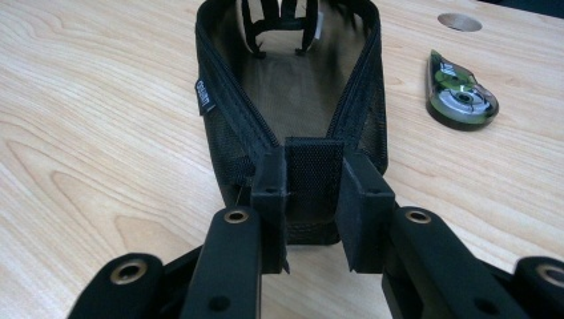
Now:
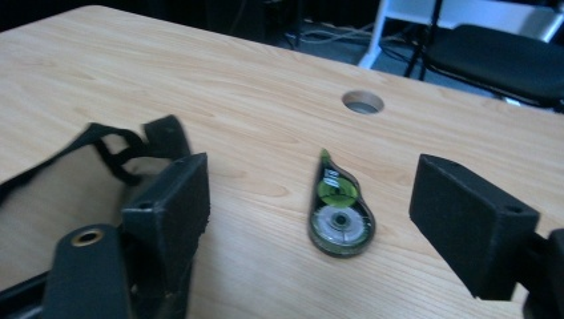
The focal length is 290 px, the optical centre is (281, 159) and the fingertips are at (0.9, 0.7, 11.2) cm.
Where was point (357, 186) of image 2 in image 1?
[473, 76]
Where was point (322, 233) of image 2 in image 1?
[449, 104]
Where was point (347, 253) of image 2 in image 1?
[474, 122]
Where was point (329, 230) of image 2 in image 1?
[456, 102]
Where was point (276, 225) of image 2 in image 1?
[396, 103]
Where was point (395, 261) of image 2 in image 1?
[515, 137]
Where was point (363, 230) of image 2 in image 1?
[487, 107]
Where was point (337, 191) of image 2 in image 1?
[454, 78]
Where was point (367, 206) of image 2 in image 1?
[488, 90]
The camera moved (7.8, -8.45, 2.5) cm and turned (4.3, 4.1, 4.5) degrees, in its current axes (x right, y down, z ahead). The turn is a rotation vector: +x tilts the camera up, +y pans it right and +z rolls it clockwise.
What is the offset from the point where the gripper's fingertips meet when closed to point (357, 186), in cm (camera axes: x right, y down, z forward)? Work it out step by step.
Same point in image 1: (473, 76)
Lens distortion: small
Corrected for the turn = (473, 76) rotated by (-4.3, -4.1, -4.5) degrees = (435, 89)
Shift in y = 89 − 186 = -97 px
Pixels from centre = 89 − 159 = -70 px
Depth = (focal length × move down − pixels from centre × move ahead) / shift = (290 × (-8.45) − (-70) × 2.5) / (-97) = (-2450.5 − (-175)) / (-97) = -2275.5 / (-97) = 23.5 cm
Right of the camera = (x − centre x) × depth / focal length = (357 − 281) × 23.5 / 290 = 6.2 cm
Down from the camera = (y − centre y) × depth / focal length = (186 − 159) × 23.5 / 290 = 2.2 cm
Offset = (right, down, depth) − fingertips = (6.2, 2.2, 23.5) − (0.9, 0.7, 11.2) = (5.3, 1.5, 12.3) cm
Is that point where the fingertips would close? no
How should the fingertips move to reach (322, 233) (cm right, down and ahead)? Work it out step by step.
Same point in image 1: (449, 104)
Lens distortion: small
Corrected for the turn = (449, 104) rotated by (-4.3, -4.1, -4.5) degrees = (417, 116)
Shift in y = 116 − 233 = -117 px
Pixels from centre = 116 − 159 = -43 px
Depth = (focal length × move down − pixels from centre × move ahead) / shift = (290 × (-8.45) − (-43) × 2.5) / (-117) = (-2450.5 − (-107.5)) / (-117) = -2343 / (-117) = 20.0 cm
Right of the camera = (x − centre x) × depth / focal length = (322 − 281) × 20.0 / 290 = 2.8 cm
Down from the camera = (y − centre y) × depth / focal length = (233 − 159) × 20.0 / 290 = 5.1 cm
Offset = (right, down, depth) − fingertips = (2.8, 5.1, 20.0) − (0.9, 0.7, 11.2) = (1.9, 4.4, 8.8) cm
Is that point where the fingertips would close? no
